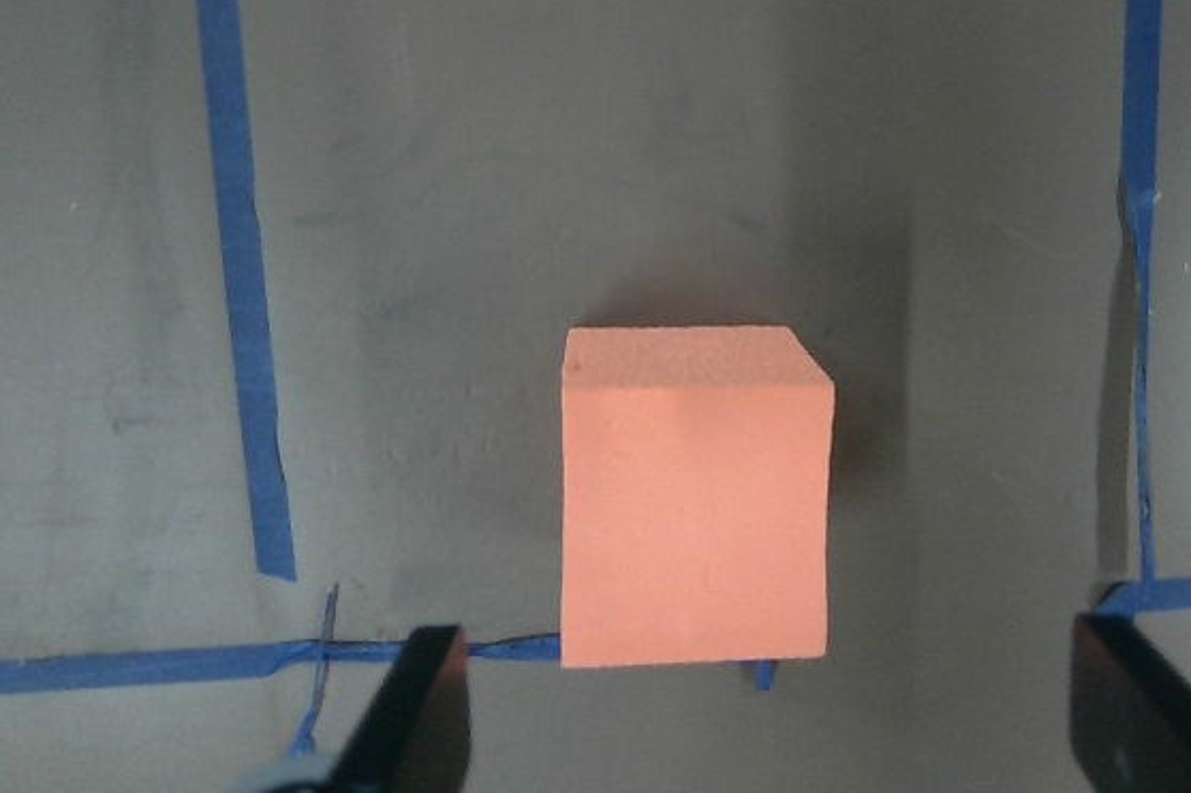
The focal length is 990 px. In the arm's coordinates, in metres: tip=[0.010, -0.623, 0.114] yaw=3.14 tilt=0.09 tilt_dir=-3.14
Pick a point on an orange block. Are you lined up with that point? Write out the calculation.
Orange block: at (695, 439)
Where the gripper would land: (724, 529)
Error right in the picture ≈ -0.006 m
Error up in the picture ≈ 0.020 m
Picture right, in the arm's axes = (cos(yaw), sin(yaw)) = (cos(3.14), sin(3.14)) = (-1.000, 0.002)
Picture up, in the arm's axes = (-sin(yaw), cos(yaw)) = (-0.002, -1.000)
Move = error right × picture right + error up × picture up = -0.006 × (-1.000, 0.002) + 0.020 × (-0.002, -1.000) = (0.006, -0.020) m
Goal = tip + move = (0.010, -0.623) + (0.006, -0.020) = (0.016, -0.643) m
Length of the move = √(0.006² + (-0.020)²) = 0.021 m
Lined up (within 0.02 m)? 0.021 ≥ 0.02, so no
